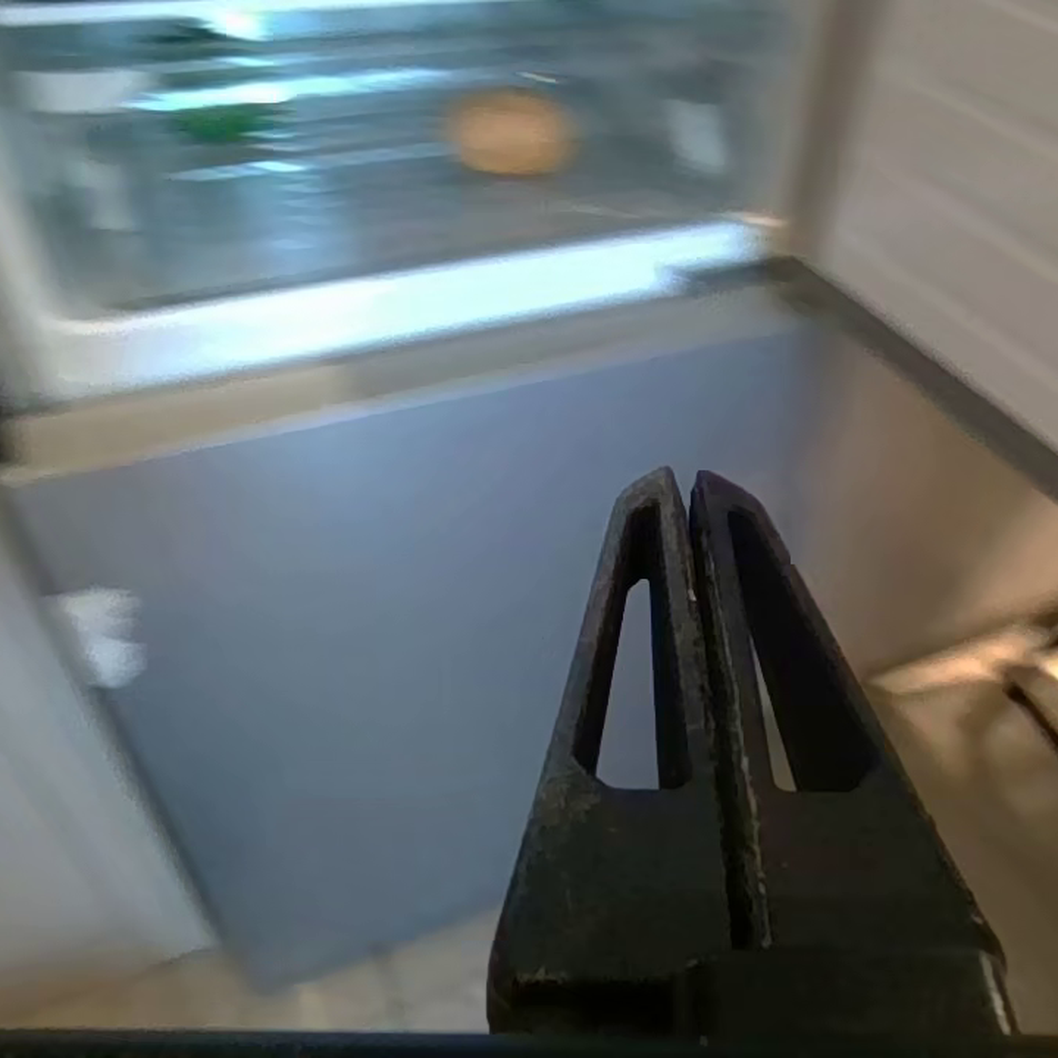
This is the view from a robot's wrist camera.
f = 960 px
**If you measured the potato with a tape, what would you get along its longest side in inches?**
3.4 inches

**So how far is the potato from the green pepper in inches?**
6.9 inches

